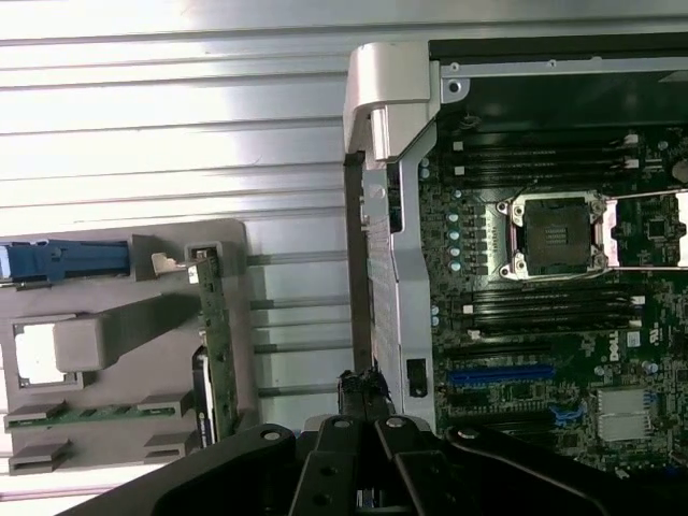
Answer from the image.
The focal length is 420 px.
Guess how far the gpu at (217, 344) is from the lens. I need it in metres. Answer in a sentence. Relative to the camera, the gpu at (217, 344) sits at a depth of 0.313 metres.
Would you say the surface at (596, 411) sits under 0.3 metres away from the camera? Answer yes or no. No.
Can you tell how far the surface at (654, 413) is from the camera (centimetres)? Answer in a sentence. Looking through the camera, the surface at (654, 413) is about 37.3 centimetres away.
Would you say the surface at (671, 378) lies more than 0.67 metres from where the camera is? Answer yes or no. No.
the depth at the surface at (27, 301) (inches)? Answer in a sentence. From the viewpoint of this photo, the surface at (27, 301) is 14.3 inches away.
